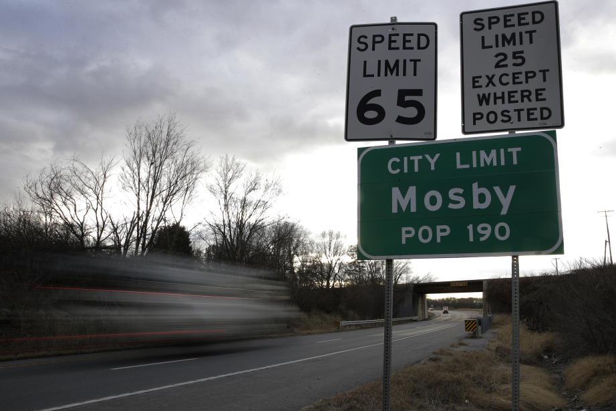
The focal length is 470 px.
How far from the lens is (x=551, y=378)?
11434mm

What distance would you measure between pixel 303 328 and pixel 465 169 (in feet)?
99.7

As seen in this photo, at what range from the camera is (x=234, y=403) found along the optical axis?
7679mm

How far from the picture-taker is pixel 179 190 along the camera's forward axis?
1079 inches

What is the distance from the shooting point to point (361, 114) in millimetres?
3704

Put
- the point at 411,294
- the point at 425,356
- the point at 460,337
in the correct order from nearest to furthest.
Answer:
1. the point at 425,356
2. the point at 460,337
3. the point at 411,294

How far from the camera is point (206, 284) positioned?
607 inches

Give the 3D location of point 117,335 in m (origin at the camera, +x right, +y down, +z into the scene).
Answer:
(-5.23, 3.57, 12.99)

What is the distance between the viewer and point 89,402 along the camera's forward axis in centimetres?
735

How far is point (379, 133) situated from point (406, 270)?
73405 millimetres

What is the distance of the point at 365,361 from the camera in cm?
1384

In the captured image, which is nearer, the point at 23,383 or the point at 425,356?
the point at 23,383

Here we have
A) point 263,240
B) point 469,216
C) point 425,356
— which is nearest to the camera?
point 469,216

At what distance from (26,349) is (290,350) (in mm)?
8328

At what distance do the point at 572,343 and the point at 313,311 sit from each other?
29323 millimetres

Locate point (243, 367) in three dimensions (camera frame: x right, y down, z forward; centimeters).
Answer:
(-162, 409, 1185)

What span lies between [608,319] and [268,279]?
12125 mm

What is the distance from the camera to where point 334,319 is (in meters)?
41.1

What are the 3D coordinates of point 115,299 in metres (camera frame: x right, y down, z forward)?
(-5.26, 2.57, 12.88)

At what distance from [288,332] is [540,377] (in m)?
17.9

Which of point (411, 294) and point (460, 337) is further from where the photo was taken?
point (411, 294)

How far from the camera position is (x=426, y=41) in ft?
12.1

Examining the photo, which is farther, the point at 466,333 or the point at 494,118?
the point at 466,333
